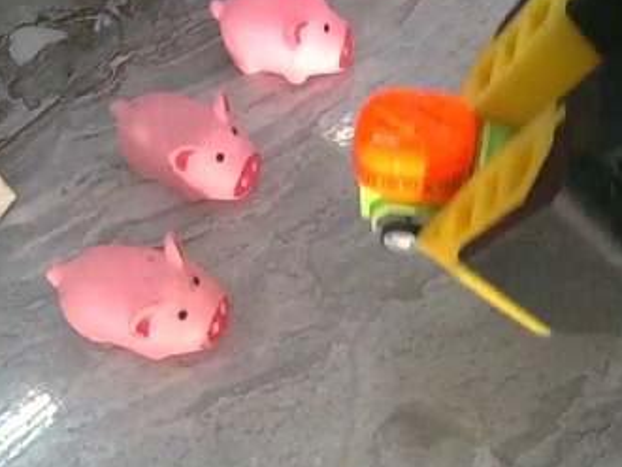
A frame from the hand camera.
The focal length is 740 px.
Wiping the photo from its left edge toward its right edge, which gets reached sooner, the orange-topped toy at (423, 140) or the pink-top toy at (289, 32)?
the pink-top toy
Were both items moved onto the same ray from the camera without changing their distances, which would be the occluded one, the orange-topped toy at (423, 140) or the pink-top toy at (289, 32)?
the pink-top toy
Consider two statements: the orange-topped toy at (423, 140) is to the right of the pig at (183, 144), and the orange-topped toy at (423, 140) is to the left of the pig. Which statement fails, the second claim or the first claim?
the second claim
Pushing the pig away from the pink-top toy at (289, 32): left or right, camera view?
left
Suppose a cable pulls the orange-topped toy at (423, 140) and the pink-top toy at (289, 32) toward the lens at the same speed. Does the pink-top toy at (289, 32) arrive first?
no
